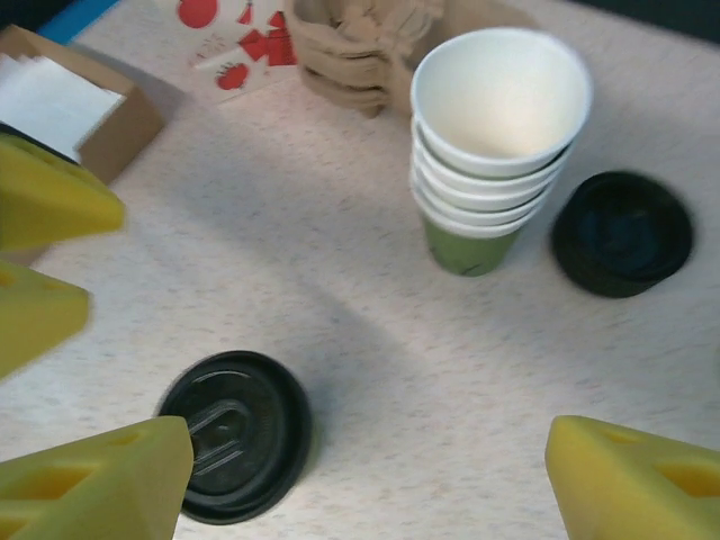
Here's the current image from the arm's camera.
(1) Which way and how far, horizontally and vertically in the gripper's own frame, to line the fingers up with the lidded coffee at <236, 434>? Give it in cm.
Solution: 6.5 centimetres to the left, then 10.0 centimetres down
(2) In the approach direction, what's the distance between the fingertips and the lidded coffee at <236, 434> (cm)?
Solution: 9.6 centimetres
